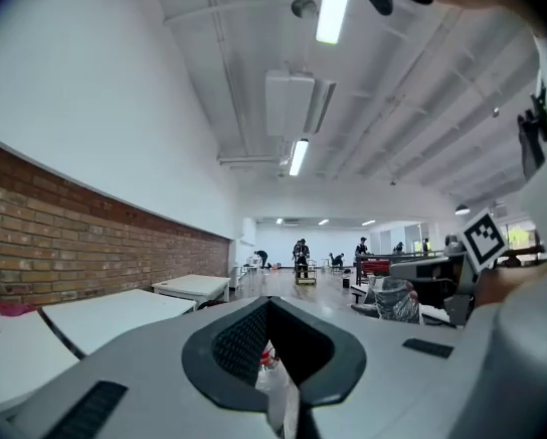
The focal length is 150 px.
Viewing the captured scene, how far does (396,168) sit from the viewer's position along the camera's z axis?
12.865ft

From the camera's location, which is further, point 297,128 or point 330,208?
point 330,208

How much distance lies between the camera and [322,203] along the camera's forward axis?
4.289 m

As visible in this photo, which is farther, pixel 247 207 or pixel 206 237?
pixel 247 207

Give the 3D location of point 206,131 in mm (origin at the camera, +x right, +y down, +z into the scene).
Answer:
(-1009, -1364, 2022)

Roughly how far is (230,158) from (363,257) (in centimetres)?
434.6

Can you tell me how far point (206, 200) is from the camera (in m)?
2.191

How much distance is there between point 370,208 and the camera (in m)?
4.249

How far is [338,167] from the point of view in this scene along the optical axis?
3.901 meters

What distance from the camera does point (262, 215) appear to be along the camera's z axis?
4.206 metres

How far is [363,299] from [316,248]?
312.2 cm

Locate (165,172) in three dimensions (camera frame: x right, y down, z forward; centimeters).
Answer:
(-100.6, -44.9, 119.8)

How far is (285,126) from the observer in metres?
1.858

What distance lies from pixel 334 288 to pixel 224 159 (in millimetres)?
4408

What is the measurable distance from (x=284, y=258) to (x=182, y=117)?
518.2 cm

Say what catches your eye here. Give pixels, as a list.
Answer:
- water jug (271, 377)

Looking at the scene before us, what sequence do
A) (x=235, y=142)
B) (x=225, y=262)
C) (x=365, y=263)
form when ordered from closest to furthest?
(x=235, y=142), (x=225, y=262), (x=365, y=263)

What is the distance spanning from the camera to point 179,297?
1.120 m
